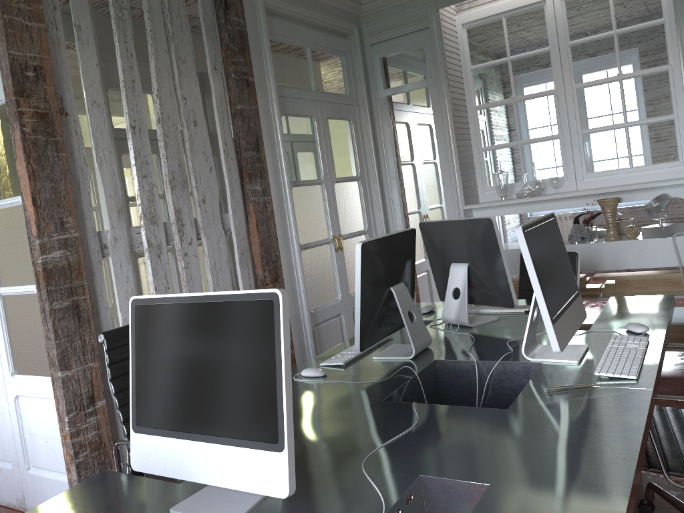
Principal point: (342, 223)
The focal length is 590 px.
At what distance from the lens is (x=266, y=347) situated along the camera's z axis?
1229mm

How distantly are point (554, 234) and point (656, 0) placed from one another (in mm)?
2643

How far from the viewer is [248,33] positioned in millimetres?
3475

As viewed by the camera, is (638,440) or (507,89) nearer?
(638,440)

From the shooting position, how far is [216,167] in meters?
5.33

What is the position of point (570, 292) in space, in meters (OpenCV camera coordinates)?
(0.83, 0.25, 2.15)

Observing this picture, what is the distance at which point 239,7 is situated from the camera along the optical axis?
3432 mm

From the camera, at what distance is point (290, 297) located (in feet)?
11.7

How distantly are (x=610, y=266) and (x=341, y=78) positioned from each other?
2312mm

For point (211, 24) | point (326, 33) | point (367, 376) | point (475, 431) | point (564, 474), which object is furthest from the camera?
point (326, 33)

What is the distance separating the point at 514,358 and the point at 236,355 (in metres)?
1.20

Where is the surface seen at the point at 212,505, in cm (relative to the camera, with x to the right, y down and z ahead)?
(-29, 63, 133)

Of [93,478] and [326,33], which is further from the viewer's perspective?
[326,33]

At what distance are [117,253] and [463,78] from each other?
10.0 ft

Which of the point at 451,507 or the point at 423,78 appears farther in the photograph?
the point at 423,78

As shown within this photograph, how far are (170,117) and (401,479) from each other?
2.20m

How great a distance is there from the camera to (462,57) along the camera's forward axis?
4.61 metres

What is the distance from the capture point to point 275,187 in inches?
140

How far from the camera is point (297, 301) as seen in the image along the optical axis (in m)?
3.62

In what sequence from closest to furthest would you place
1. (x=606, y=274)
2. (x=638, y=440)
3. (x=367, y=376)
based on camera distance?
(x=638, y=440) → (x=367, y=376) → (x=606, y=274)

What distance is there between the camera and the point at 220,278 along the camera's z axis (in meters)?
3.15

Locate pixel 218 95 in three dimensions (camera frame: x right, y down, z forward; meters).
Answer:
(-0.68, -0.71, 3.28)

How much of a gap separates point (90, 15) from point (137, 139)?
1.87 feet
